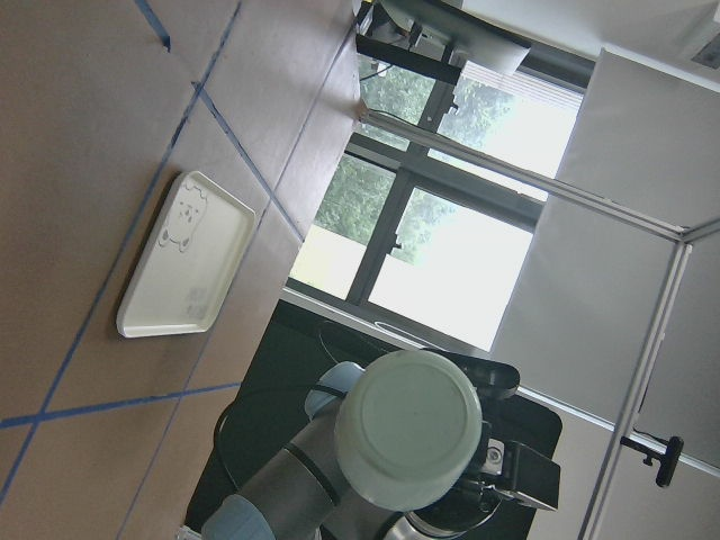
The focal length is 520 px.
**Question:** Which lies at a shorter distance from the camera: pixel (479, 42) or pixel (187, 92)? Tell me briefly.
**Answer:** Pixel (187, 92) sits closer.

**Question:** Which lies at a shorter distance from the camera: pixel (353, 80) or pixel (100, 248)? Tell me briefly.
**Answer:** Pixel (100, 248) sits closer.

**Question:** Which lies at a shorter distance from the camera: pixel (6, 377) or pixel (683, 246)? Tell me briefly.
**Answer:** Pixel (6, 377) sits closer.

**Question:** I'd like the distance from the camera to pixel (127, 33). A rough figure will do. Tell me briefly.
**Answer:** It's 0.45 metres away.

